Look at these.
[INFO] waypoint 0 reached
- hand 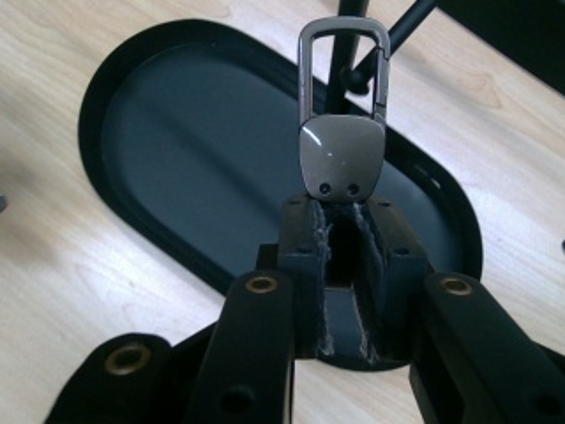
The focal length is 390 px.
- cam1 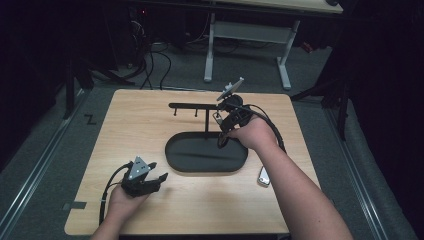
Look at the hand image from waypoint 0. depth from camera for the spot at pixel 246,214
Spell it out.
twenty-eight centimetres
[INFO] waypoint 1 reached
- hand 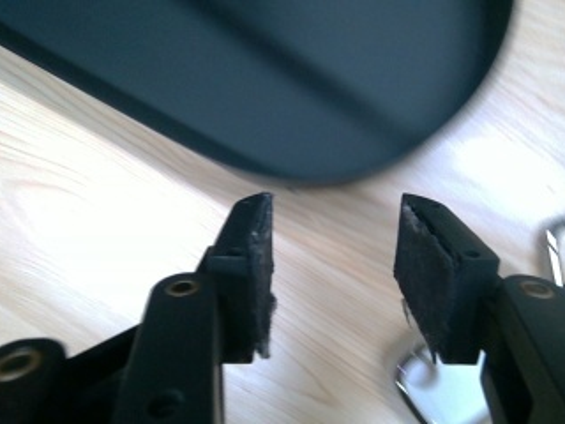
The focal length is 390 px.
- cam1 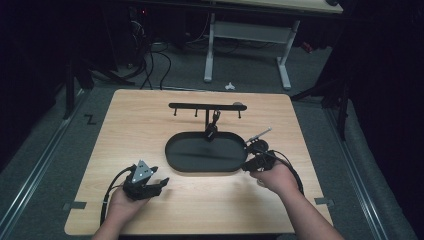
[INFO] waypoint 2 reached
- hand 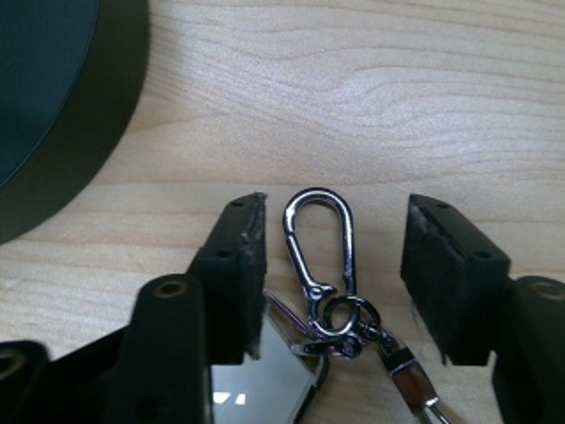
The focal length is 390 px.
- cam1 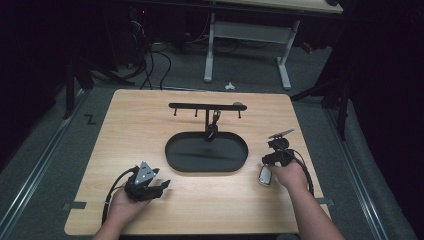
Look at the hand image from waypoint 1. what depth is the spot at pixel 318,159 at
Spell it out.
seventeen centimetres
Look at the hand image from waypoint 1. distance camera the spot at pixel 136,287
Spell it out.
seventeen centimetres
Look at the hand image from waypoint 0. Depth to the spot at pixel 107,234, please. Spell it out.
twenty-nine centimetres
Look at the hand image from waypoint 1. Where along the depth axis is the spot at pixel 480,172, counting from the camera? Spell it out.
sixteen centimetres
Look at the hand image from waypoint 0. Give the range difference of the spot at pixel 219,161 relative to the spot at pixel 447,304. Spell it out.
twenty-two centimetres
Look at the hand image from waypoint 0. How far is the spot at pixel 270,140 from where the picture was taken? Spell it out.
twenty-nine centimetres
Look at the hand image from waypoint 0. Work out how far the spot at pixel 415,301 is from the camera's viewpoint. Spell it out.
eight centimetres
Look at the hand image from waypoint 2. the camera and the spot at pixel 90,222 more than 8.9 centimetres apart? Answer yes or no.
yes
